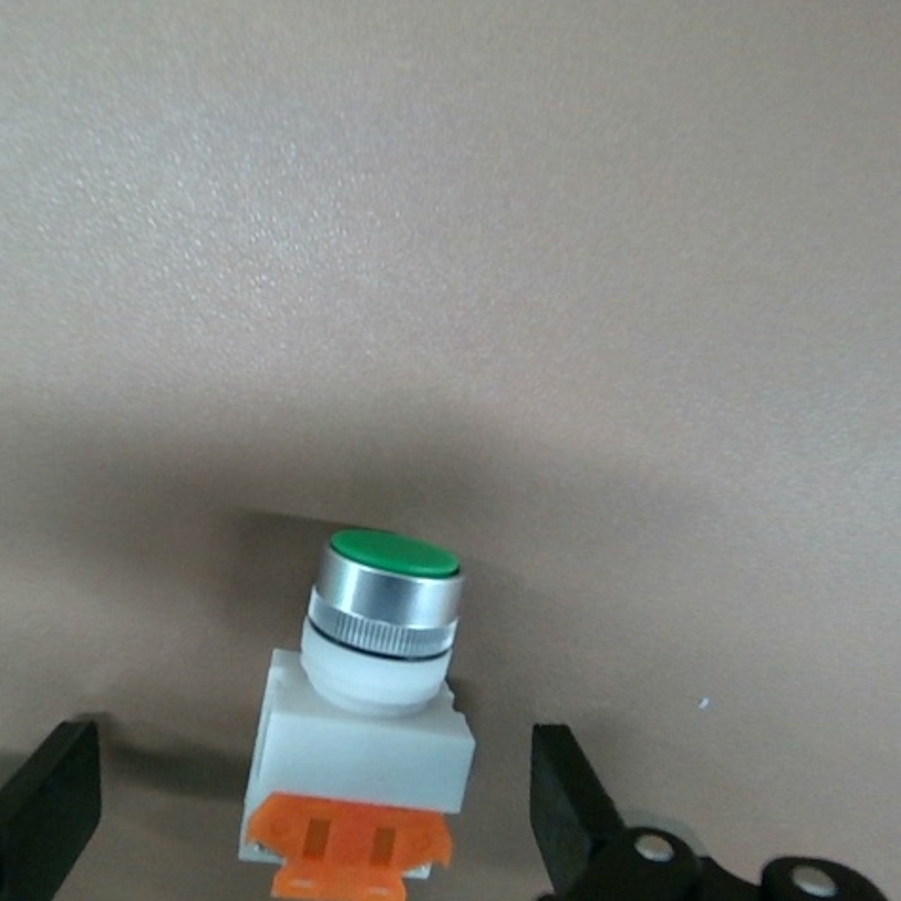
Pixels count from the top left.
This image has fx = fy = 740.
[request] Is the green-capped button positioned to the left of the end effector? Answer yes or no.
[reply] no
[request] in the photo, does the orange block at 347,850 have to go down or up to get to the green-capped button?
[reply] up
